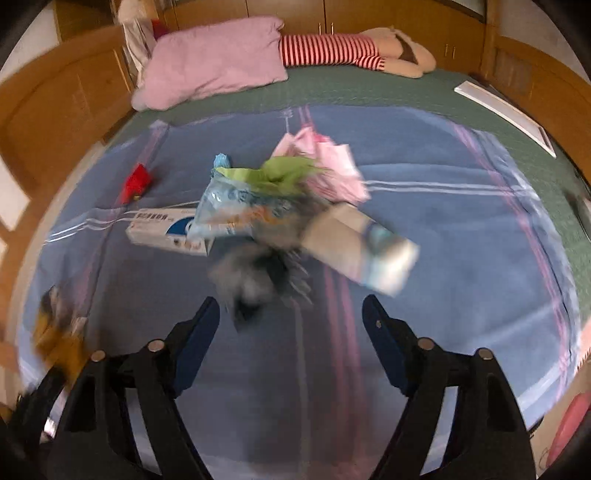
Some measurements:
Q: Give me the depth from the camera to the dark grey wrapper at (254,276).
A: Maybe 17.5 centimeters.
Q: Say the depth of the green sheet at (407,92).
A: 50.3 centimeters, roughly.
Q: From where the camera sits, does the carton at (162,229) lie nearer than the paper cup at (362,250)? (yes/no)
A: No
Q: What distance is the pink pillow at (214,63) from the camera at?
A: It's about 52.9 centimeters away.
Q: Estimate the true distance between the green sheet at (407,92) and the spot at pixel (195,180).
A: Somewhere around 62.3 centimeters.
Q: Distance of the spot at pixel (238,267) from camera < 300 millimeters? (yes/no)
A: Yes
